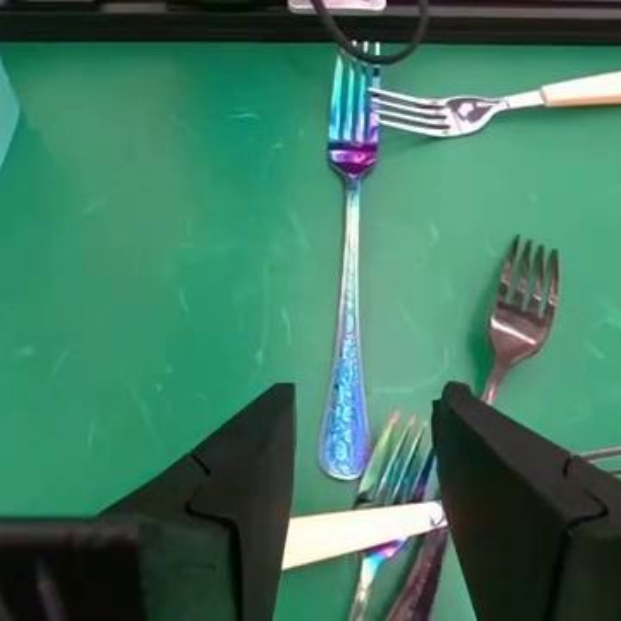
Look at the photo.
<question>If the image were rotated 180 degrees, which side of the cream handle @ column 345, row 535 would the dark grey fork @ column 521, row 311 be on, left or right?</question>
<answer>Left.</answer>
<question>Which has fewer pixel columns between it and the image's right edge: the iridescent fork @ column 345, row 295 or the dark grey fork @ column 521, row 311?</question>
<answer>The dark grey fork.</answer>
